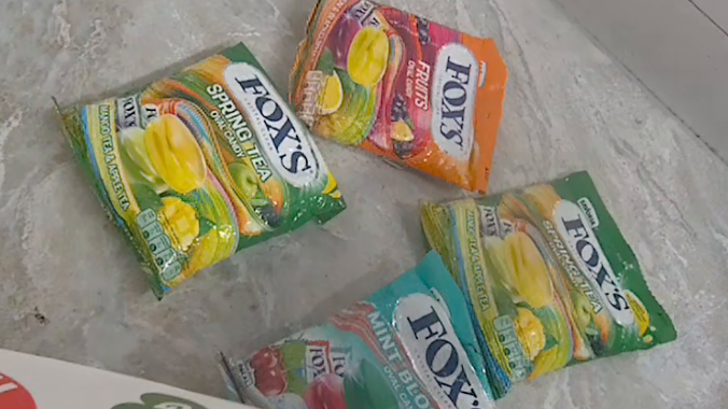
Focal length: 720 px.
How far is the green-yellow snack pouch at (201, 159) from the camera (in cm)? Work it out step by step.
Real size ≈ 13.6 cm
Edge pixels: (105, 204), (294, 117)
Size in pixels = √((294 − 105)² + (204 − 117)²) = 208 px
Depth = focal length × real size ÷ size in pixels = 720 × 13.6 ÷ 208 = 47.1 cm
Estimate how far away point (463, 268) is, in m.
0.481
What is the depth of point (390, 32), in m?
0.544
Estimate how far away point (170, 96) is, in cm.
46.4
